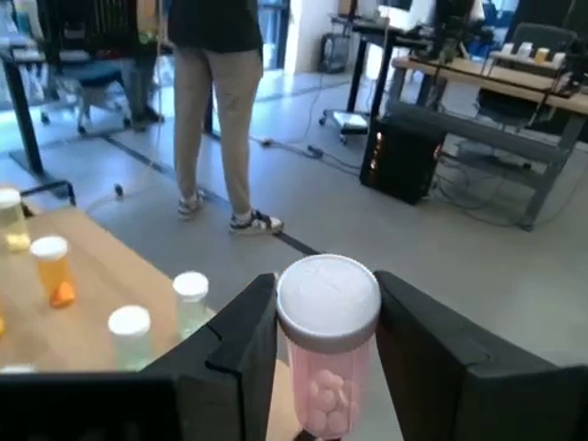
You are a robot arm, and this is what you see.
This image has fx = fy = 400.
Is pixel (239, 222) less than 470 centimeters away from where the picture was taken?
yes
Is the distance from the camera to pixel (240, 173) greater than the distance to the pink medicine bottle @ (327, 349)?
yes
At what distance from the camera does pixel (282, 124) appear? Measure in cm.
~379.3 centimeters
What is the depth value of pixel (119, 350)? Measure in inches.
~10.6 inches
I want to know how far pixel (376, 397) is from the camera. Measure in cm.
~145.0 centimeters
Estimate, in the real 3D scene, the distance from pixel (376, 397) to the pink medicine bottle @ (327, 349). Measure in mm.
~1525 millimeters
